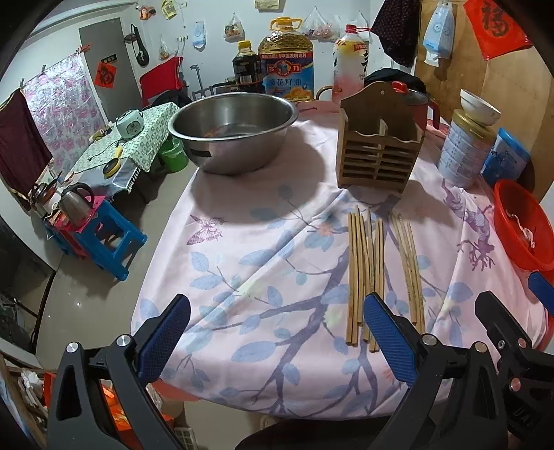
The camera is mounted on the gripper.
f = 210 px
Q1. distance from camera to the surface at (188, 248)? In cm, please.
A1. 32.5

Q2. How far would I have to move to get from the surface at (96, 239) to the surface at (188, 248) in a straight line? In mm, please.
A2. 1098

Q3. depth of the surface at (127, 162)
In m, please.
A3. 1.130

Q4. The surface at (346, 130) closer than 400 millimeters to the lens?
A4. yes

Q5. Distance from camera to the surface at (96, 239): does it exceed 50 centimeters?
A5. yes

